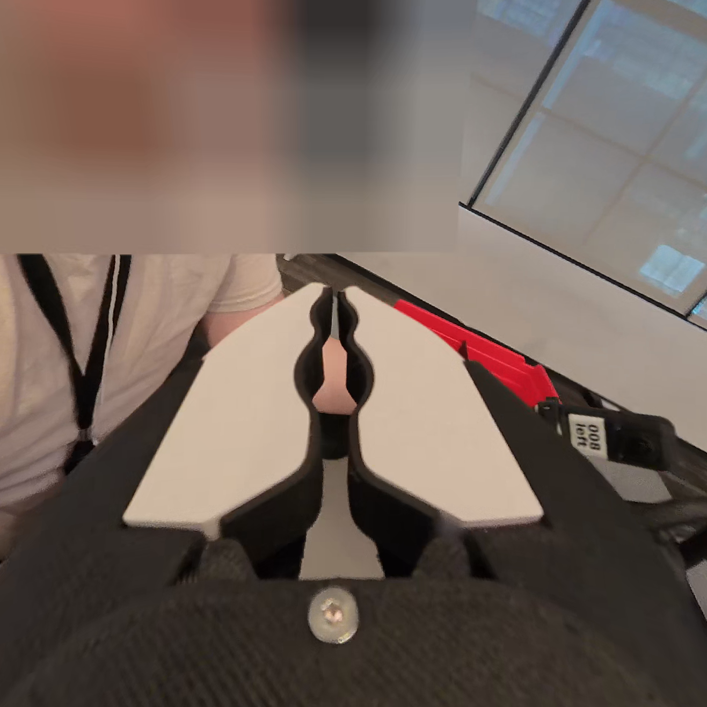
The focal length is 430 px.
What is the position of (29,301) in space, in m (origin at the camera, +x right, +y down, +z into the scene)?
(-0.212, -0.036, 0.273)

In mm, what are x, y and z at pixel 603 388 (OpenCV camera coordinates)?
(1735, 210, 3112)

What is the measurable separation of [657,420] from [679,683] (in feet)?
1.28

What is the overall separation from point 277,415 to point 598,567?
0.06m

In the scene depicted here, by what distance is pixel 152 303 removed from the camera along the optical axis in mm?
371

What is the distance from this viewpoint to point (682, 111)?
93.63 inches

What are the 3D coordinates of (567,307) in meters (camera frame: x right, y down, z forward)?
(1.429, -0.335, 2.934)

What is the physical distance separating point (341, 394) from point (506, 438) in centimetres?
45.5

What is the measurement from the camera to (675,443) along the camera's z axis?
37.8 centimetres

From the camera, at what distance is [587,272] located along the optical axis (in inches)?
110.71

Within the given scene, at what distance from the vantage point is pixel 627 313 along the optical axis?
9.383 ft

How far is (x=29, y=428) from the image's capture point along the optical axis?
320 millimetres

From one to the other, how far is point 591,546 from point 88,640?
0.212ft

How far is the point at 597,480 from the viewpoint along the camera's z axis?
2.90 inches

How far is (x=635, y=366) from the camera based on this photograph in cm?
299.4

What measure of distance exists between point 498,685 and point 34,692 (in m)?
0.05

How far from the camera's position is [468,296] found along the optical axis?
3054 mm
